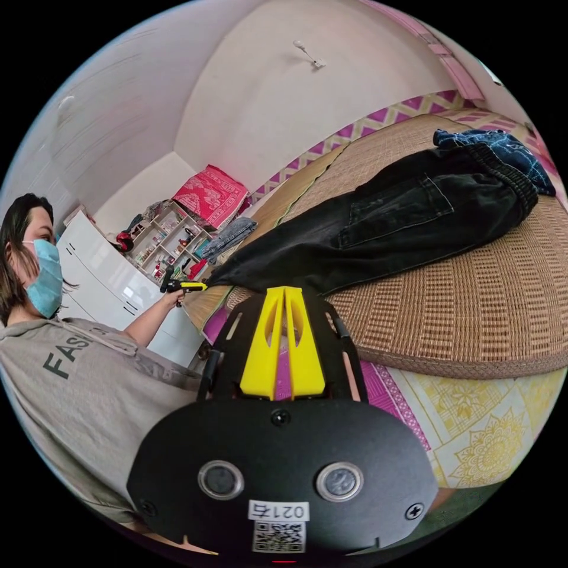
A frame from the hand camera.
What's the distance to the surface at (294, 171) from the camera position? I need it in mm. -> 2051 mm.
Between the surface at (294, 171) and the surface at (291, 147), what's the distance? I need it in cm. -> 36.7 cm.
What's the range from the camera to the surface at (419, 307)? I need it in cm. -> 18.7 cm.
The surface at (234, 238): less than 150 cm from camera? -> Yep.
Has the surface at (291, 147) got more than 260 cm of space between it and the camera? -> Nope.
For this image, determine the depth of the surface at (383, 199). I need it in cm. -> 33.0 cm.
